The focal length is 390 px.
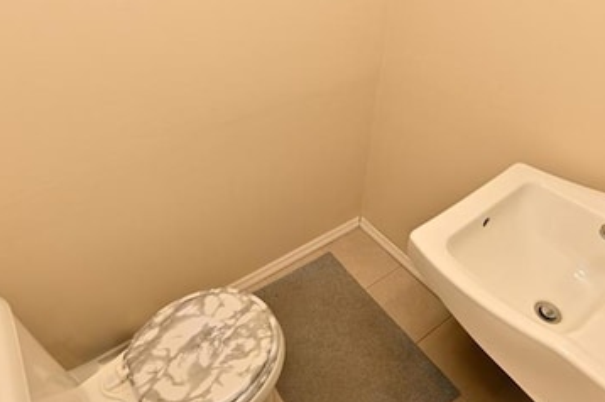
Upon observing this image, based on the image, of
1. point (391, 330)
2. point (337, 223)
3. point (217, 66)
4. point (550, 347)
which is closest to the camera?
point (550, 347)

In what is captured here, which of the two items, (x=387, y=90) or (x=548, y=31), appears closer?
(x=548, y=31)

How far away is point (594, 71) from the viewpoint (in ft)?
2.53

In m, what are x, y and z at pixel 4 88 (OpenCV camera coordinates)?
(-0.54, -0.20, 0.74)

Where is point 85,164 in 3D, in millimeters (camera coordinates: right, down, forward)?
(-490, -81, 906)

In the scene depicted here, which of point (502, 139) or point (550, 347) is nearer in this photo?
point (550, 347)

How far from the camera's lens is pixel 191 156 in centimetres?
106

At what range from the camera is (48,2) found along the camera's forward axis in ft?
2.33

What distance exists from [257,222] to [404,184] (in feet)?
1.82

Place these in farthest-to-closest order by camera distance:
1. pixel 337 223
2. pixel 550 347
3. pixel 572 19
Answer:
pixel 337 223 → pixel 572 19 → pixel 550 347

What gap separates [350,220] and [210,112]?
35.2 inches

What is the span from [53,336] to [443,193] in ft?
4.06

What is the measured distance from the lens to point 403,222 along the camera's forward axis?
151 cm

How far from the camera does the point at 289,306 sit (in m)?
1.49

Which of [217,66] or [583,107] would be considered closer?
[583,107]

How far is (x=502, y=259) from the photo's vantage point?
0.89m

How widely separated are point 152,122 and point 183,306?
0.49 metres

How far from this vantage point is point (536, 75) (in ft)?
2.84

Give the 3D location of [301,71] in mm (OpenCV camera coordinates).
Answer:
(3, -369, 1118)

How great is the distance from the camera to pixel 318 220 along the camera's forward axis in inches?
62.3

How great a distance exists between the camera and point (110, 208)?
1.00 meters

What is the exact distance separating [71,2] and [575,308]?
116 centimetres

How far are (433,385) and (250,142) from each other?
973mm
